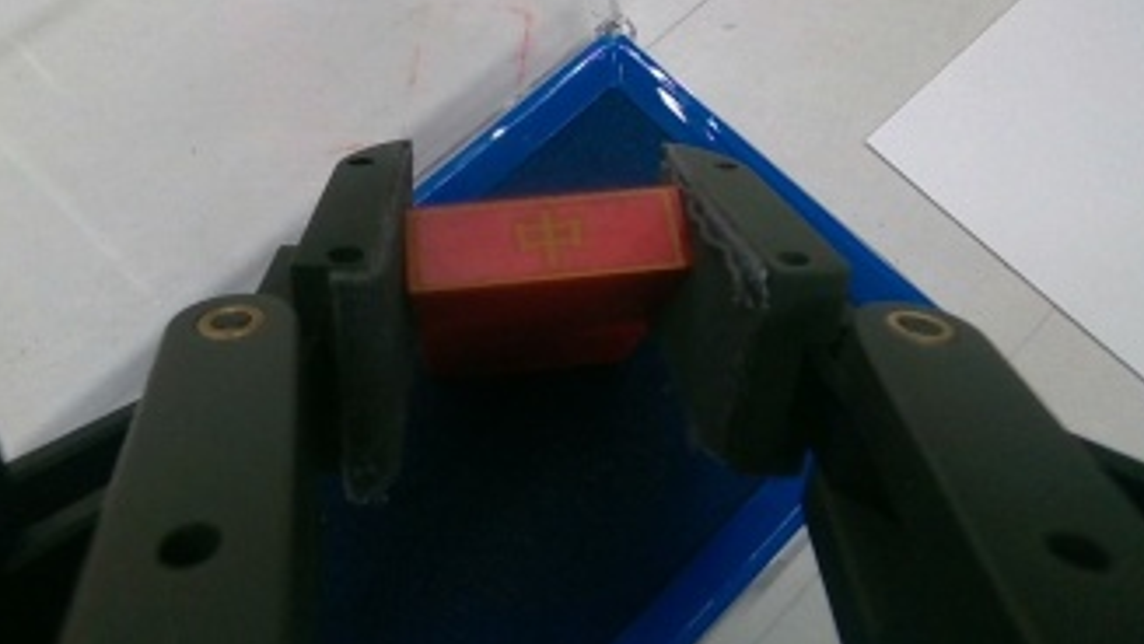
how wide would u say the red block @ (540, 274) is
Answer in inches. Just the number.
1.4
